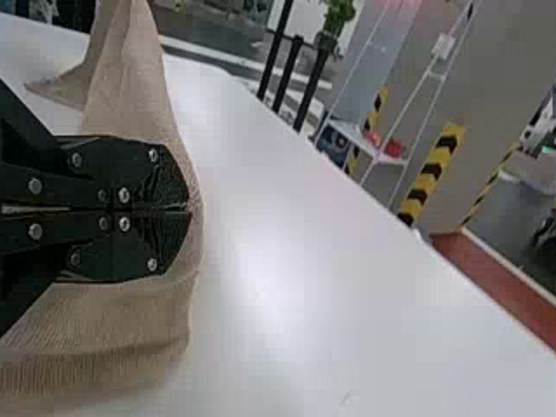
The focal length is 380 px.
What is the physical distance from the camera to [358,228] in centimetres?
56.5

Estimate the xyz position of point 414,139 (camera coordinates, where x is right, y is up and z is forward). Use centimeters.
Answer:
(86.8, 43.6, 231.6)

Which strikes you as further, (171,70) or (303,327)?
(171,70)

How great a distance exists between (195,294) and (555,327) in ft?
8.582

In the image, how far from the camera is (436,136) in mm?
2189

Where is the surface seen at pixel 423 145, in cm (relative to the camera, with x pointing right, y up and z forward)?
(89.9, 39.3, 225.1)

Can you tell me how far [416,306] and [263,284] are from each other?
0.619ft

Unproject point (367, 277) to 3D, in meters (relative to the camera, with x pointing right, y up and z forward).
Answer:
(0.112, -0.085, 0.459)

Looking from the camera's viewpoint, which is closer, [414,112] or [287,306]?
[287,306]

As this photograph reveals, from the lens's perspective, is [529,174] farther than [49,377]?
Yes

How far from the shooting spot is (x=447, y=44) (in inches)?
76.60

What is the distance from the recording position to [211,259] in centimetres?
40.4

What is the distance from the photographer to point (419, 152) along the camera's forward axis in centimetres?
227.1

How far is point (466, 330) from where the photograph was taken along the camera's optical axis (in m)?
0.423

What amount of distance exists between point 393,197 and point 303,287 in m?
2.150

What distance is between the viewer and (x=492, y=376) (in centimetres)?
36.9

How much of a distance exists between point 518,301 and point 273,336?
2530mm

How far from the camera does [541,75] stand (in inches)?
85.72

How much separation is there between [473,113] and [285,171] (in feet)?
6.121

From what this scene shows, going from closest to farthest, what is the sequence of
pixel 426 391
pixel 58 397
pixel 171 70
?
pixel 58 397 → pixel 426 391 → pixel 171 70

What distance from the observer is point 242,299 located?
0.366 meters

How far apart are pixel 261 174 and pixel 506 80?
81.75 inches

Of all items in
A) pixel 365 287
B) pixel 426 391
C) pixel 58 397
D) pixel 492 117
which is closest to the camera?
pixel 58 397
